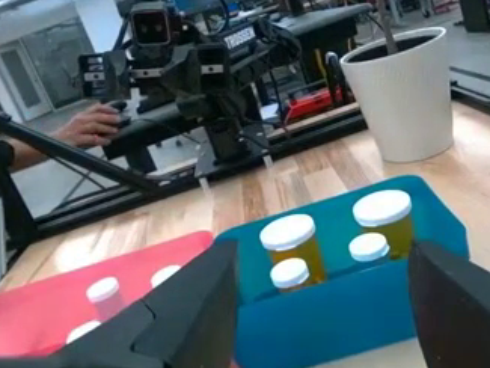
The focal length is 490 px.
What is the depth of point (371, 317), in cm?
32.6
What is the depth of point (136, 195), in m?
0.837
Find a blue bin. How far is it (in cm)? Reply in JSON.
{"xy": [309, 326], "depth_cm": 32.6}
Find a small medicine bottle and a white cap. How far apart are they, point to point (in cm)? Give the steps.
Small medicine bottle: pixel (288, 239), depth ≈ 38.8 cm
White cap: pixel (382, 208), depth ≈ 38.2 cm
Difference in the image plane ≈ 7.7 cm
Depth difference = 38.8 - 38.2 = 0.6 cm
Distance = √(difference in the image plane² + depth difference²) = √(7.7² + 0.6²) = 7.7 cm
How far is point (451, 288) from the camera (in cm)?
8.0
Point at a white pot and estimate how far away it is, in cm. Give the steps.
Location: (400, 83)
Edges: (362, 111), (449, 85)
Apparent span = √((449 - 362)² + (111 - 85)²) = 91 px
Actual span ≈ 10.8 cm
Distance = focal length × actual span / apparent span = 490 × 10.8 / 91 = 58.2 cm
